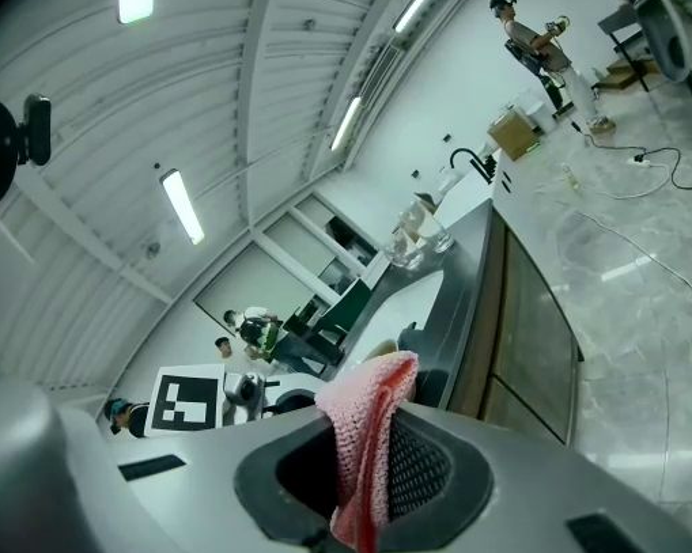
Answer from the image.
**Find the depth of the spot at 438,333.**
about 25.2 cm

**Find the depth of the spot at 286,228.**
about 423.2 cm

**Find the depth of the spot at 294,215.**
about 428.4 cm

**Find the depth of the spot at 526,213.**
about 113.5 cm

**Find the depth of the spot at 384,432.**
about 7.1 cm

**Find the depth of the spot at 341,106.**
about 314.8 cm

